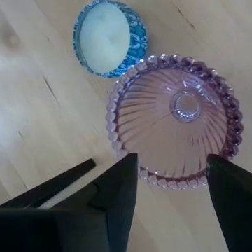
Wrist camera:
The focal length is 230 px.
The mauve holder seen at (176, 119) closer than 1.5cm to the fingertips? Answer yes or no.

No

